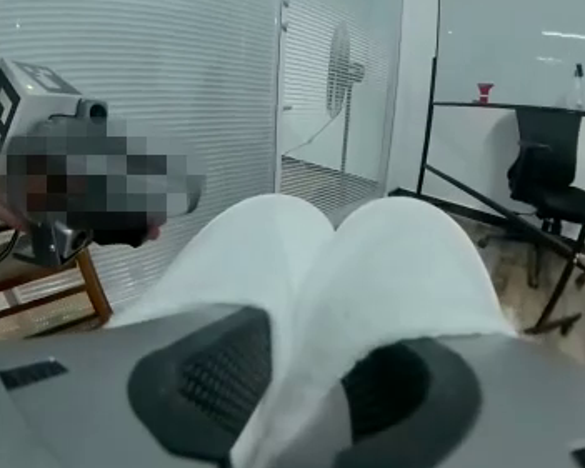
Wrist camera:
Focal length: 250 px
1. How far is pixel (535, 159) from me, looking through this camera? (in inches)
Estimated at 36.1 inches.
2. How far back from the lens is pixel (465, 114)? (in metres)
Maybe 1.414 metres.
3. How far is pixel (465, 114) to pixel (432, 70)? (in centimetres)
Looks like 41.2 centimetres.
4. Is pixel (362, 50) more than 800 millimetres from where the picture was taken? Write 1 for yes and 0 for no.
1
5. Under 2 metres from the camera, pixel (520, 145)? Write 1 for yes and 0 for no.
1
